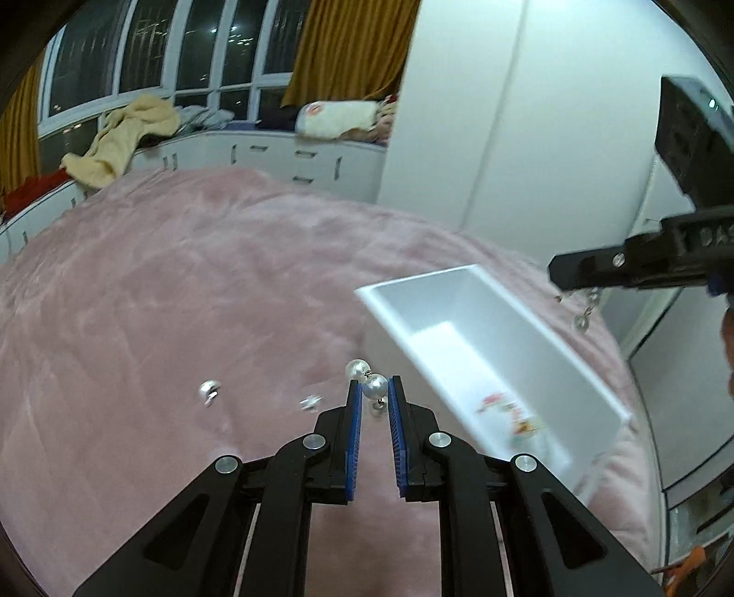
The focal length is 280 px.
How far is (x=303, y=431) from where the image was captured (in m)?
0.258

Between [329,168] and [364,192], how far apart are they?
25.0 cm

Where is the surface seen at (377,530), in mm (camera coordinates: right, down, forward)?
(7, 186, 194)

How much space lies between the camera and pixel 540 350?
0.946 feet

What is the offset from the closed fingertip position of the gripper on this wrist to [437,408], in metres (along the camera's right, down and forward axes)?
(0.058, 0.044, 0.095)

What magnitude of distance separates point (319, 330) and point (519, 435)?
28.4 centimetres

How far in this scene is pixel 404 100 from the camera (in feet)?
2.809

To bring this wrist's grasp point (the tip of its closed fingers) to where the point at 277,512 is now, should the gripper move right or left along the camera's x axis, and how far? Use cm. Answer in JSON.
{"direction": "left", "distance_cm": 2.1}

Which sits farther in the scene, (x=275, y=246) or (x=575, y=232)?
(x=575, y=232)

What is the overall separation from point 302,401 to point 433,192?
1048 mm

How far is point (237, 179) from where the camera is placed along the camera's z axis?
1.972 feet

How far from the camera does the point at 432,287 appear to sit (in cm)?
34.3

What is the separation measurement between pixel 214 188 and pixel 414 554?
0.746 m

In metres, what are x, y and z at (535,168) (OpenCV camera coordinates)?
(0.718, -0.639, 0.944)

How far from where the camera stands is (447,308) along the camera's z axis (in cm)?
39.1

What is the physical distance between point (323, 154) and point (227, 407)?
5.028ft

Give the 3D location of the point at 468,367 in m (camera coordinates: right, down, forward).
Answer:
(0.131, 0.068, 0.355)

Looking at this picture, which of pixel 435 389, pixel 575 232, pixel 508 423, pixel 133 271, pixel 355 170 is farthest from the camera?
pixel 355 170

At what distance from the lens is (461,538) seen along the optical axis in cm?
4.4

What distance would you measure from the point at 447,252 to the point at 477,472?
0.521 metres

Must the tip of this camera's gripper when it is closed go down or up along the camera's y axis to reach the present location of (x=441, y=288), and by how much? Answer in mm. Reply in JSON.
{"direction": "up", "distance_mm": 70}

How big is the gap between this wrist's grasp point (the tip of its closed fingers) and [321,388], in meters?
0.183

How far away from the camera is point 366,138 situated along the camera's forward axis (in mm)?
1289

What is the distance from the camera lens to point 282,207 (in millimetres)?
590

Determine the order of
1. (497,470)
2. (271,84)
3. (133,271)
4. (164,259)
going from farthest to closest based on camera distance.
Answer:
(271,84) → (164,259) → (133,271) → (497,470)

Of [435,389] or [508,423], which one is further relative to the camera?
[508,423]

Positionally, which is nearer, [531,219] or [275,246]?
[275,246]
